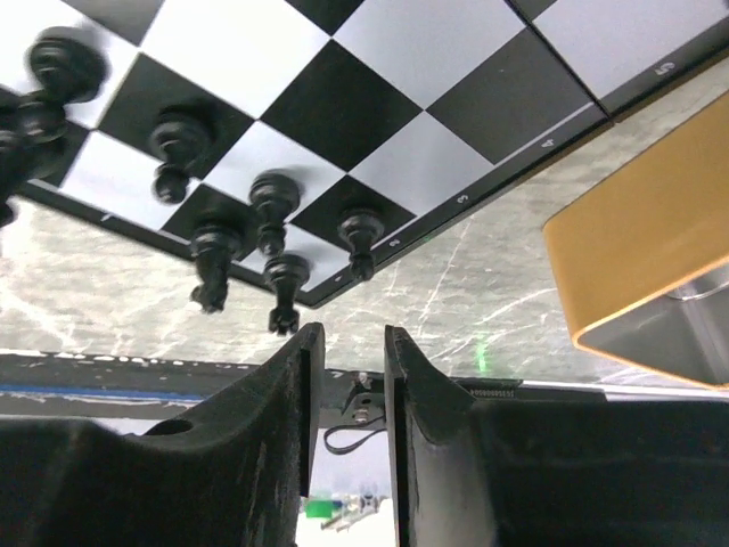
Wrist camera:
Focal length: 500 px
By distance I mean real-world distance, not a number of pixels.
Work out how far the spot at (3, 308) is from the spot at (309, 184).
19.6cm
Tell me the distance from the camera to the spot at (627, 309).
15.8cm
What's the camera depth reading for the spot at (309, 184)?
15.4cm
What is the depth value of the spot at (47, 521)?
3.2cm
